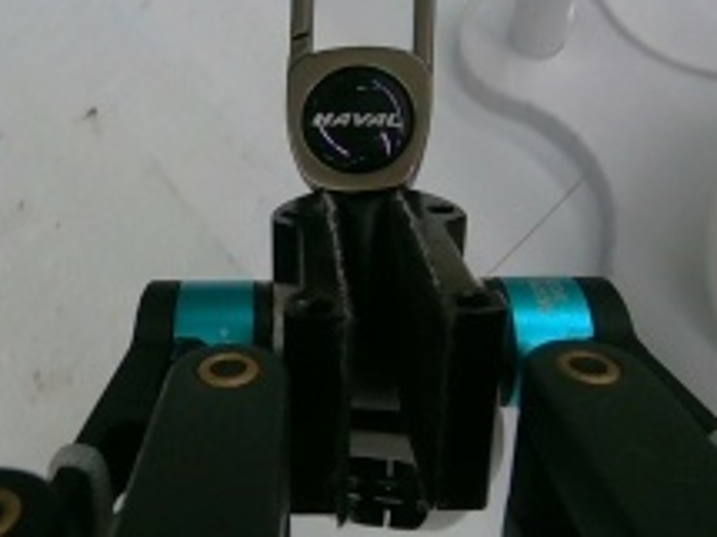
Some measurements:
<question>Which of these is closer to the viewer: pixel (701,135) or pixel (41,5)?</question>
<answer>That would be pixel (701,135).</answer>
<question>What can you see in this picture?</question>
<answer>A black robotic gripper with teal accents and brass-coloured fittings is seen from above, with a metal keychain bearing a round black emblem at its tips, over a pale, slightly marked surface.</answer>
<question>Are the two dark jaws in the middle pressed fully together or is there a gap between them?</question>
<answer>There is a gap between them.</answer>
<question>Which is closer to the camera if you compare the metal keychain at (365,118) and pixel (595,491)?</question>
<answer>Pixel (595,491) sits closer.</answer>
<question>Are the camera and pixel (98,281) separated by more than 10 centimetres?</question>
<answer>yep</answer>
<question>Compare the depth of pixel (95,51) and pixel (675,201); which is closer to the camera?</question>
<answer>That would be pixel (675,201).</answer>
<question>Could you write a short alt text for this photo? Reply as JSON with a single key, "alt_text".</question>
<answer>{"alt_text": "Black gripper with teal joints at a metal keychain with a round HAVAL badge, above a whitish surface"}</answer>
